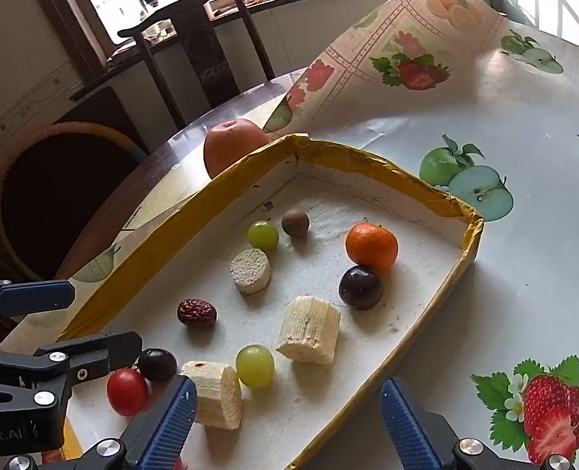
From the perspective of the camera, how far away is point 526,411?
0.13 metres

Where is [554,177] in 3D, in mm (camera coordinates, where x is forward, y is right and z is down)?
(219, 227, -62)

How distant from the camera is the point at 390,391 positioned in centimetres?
9.8

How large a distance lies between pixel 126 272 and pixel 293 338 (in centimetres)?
14.7

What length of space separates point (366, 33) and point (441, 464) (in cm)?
41.0

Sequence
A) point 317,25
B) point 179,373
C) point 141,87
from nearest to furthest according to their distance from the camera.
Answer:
point 179,373, point 141,87, point 317,25

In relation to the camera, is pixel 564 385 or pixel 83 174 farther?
pixel 83 174

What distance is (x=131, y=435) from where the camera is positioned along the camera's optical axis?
72 mm

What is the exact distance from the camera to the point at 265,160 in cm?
28.7

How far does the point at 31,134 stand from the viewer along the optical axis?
94.6cm

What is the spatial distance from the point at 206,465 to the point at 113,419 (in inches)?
3.42

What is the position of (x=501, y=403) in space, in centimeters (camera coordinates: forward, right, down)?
(14.3, 12.2, 8.9)

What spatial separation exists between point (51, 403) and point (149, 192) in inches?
16.96

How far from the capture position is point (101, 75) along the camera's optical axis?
0.95 metres

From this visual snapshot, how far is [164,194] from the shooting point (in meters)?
0.45

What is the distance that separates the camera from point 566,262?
0.599 feet

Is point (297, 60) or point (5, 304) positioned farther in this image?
point (297, 60)

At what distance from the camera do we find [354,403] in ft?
0.44

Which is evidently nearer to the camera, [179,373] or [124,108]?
[179,373]

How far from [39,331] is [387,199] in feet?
1.04

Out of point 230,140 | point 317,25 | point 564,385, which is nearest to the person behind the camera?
point 564,385

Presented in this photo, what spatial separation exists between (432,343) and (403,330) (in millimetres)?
19

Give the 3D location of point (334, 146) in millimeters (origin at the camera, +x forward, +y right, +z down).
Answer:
(266, 37, -73)
